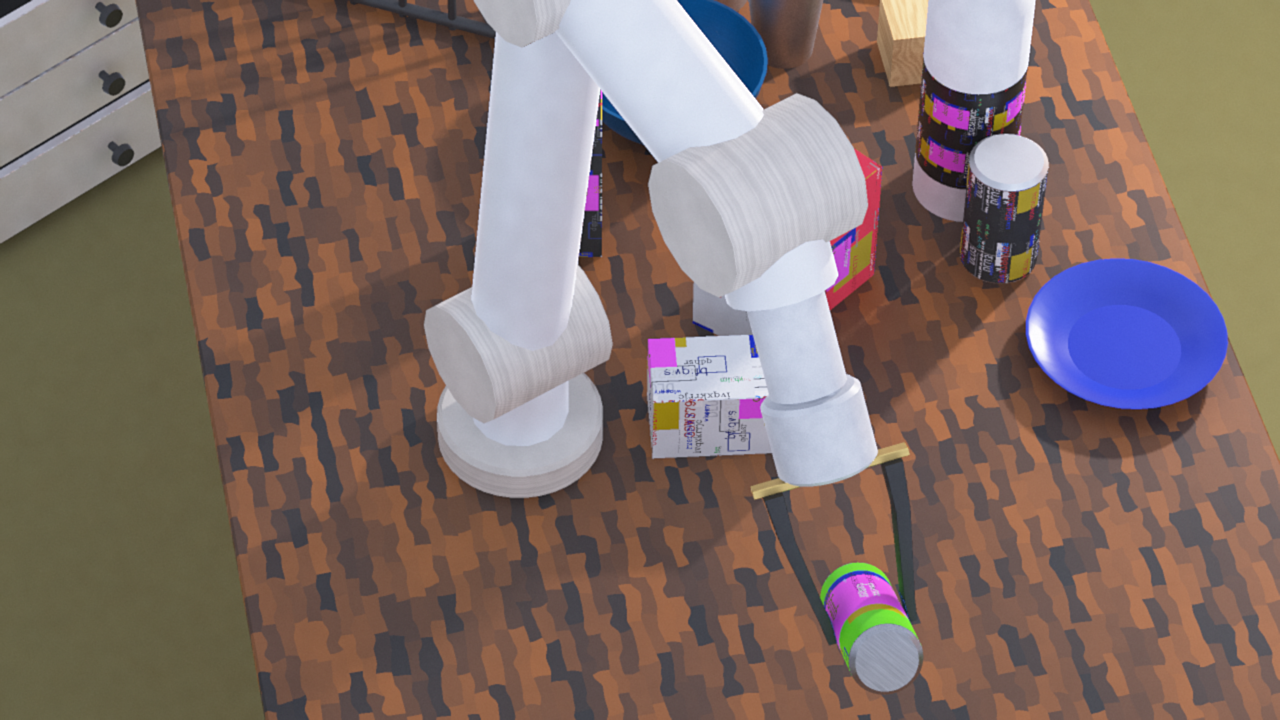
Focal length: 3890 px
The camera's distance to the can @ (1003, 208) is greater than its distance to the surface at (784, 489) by 0.50 meters.
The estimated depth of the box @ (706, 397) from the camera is 3.13 meters.
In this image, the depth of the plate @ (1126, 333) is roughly 3.27 meters.
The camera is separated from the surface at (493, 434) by 3.14 meters.
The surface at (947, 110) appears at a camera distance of 3.27 meters.
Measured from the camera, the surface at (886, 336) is 3.27 meters away.
